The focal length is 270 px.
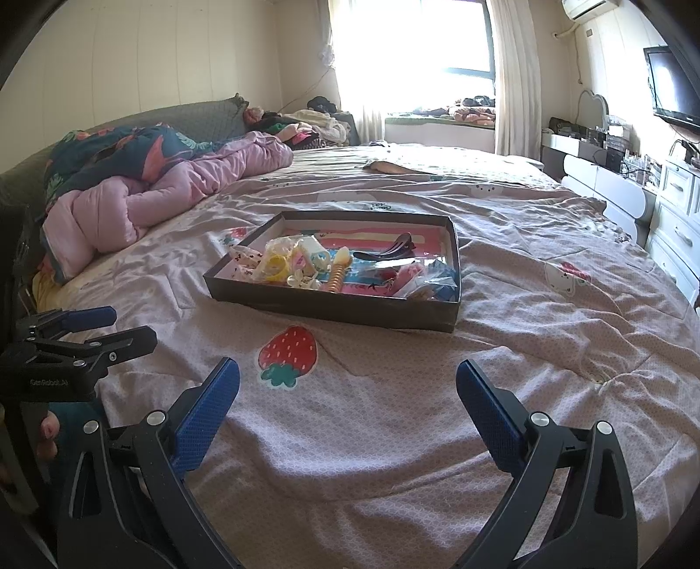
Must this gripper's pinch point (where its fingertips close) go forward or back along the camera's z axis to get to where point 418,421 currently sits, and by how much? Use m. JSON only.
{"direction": "forward", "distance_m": 0.042}

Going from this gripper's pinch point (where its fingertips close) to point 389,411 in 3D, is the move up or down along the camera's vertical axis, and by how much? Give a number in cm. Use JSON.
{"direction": "down", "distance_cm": 5.6}

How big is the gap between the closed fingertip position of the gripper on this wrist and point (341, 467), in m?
0.077

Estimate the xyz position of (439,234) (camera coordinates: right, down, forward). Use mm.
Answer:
(149, -85, 408)

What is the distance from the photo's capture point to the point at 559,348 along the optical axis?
18.5cm

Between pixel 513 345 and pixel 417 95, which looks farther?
pixel 417 95

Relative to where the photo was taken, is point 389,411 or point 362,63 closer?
point 389,411

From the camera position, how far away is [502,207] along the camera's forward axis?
0.515 metres

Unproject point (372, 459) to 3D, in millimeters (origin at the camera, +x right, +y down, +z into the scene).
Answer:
(17, 111, 147)

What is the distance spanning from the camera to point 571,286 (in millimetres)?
266

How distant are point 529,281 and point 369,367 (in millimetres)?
237

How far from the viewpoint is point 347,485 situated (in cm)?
13.1

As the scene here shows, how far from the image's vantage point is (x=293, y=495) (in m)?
0.130

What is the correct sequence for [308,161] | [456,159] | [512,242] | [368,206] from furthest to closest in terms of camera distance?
[308,161] → [456,159] → [368,206] → [512,242]

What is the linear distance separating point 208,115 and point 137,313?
2024 millimetres

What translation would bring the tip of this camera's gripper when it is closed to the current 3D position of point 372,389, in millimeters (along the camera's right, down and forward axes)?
(19, 44, 72)

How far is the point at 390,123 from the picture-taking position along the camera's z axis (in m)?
2.471

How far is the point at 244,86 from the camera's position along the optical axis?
197.1 centimetres

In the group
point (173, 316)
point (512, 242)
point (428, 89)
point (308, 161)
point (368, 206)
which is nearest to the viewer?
point (173, 316)

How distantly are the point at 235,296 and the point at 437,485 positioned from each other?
280mm

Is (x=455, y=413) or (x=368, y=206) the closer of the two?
(x=455, y=413)

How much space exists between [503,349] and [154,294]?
0.450 m

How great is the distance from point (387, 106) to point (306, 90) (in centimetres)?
92.4

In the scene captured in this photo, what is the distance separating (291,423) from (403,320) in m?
0.137

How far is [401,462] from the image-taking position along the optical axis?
0.141 metres

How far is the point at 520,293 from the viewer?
0.893ft

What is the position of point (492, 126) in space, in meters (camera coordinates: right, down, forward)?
(1.479, -1.640, 2.084)
